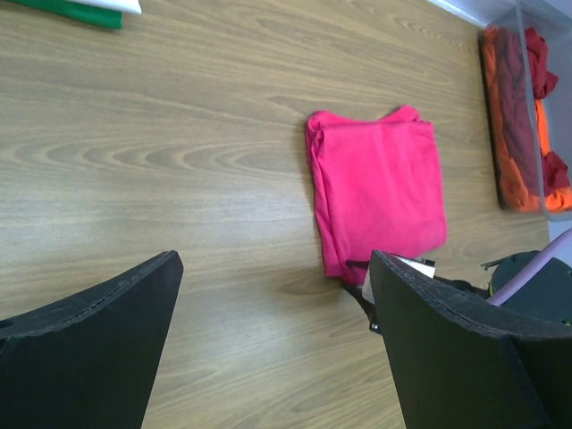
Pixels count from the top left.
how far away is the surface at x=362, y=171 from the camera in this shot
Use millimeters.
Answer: 457
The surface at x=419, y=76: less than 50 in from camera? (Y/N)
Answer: Y
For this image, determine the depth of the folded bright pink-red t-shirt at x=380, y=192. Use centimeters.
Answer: 47.0
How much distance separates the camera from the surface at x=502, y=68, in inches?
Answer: 25.8
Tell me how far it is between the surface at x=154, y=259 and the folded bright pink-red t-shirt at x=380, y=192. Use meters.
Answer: 0.384
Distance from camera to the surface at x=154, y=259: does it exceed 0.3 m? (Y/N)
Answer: N
